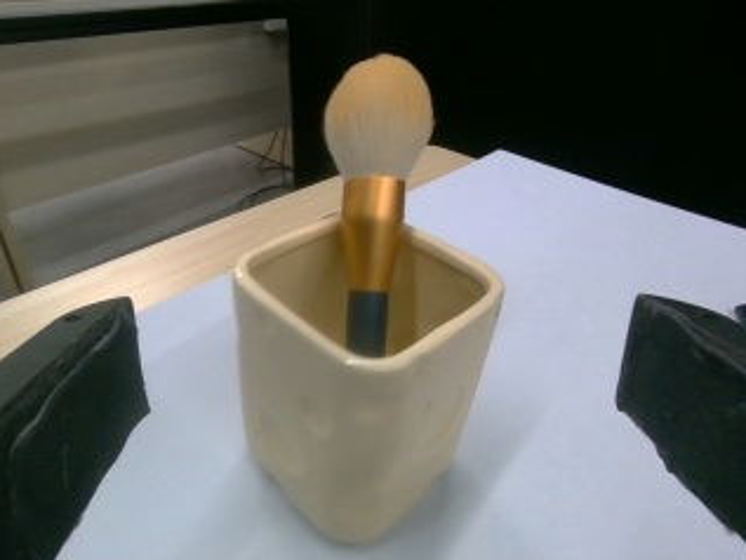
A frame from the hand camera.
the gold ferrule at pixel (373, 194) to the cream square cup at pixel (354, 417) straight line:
8.7 cm.
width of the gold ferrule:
2.3 cm.
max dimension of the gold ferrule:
4.5 cm.
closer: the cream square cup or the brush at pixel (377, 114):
The cream square cup.
